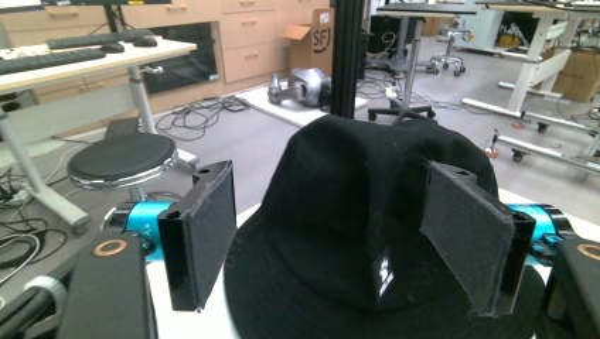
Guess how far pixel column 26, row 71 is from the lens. About 1.005 m
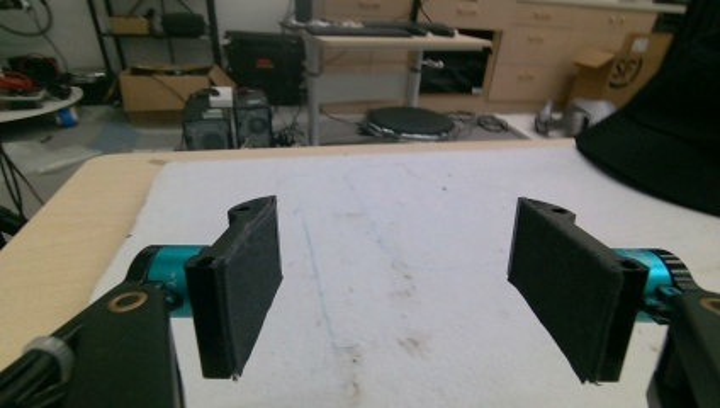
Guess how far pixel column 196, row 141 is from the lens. About 1.408 m
